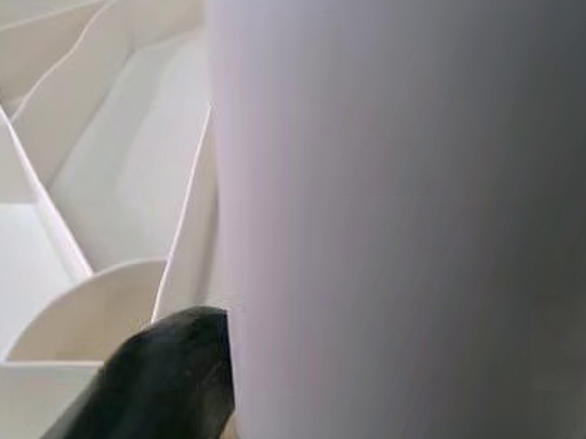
- pixel (138,48) depth value: 14.9 inches
- depth at pixel (120,432): 2.4 inches
- pixel (531,39) distance from lens: 1.6 inches
- pixel (525,12) z-depth: 1.5 inches
- less depth (pixel (79,138) vs pixel (58,424)): Pixel (58,424)
